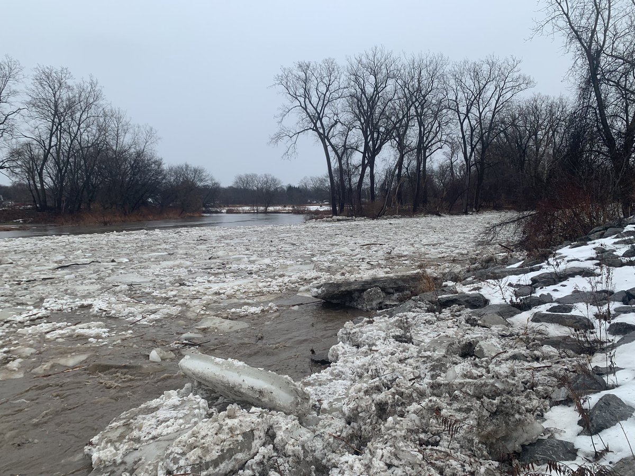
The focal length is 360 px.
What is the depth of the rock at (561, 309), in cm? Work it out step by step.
Edges: (547, 309), (572, 309)
True span ≈ 23.4 cm
Span in pixels = 572 − 547 = 25 px
Distance = focal length × true span / span in pixels = 360 × 23.4 / 25 = 337.0 cm
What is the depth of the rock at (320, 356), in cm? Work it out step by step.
Edges: (310, 361), (330, 361)
True span ≈ 18.8 cm
Span in pixels = 330 − 310 = 20 px
Distance = focal length × true span / span in pixels = 360 × 18.8 / 20 = 338.4 cm
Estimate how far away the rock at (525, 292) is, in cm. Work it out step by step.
Edges: (513, 292), (534, 289)
True span ≈ 23.8 cm
Span in pixels = √((534 − 513)² + (292 − 289)²) = 21 px
Distance = focal length × true span / span in pixels = 360 × 23.8 / 21 = 408.0 cm
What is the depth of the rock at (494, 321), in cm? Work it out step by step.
Edges: (477, 323), (505, 319)
True span ≈ 27.1 cm
Span in pixels = √((505 − 477)² + (323 − 319)²) = 28 px
Distance = focal length × true span / span in pixels = 360 × 27.1 / 28 = 348.4 cm
